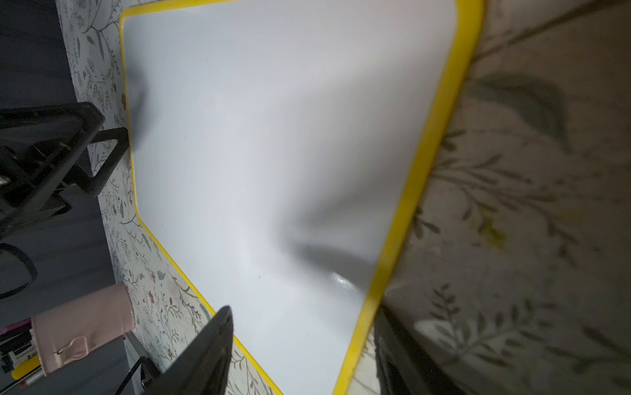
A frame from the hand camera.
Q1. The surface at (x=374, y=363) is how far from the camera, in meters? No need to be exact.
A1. 0.10 m

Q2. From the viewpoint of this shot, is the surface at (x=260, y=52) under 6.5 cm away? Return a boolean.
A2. false

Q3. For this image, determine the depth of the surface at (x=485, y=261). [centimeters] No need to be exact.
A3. 7 cm

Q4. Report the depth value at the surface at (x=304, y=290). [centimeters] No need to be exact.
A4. 12 cm

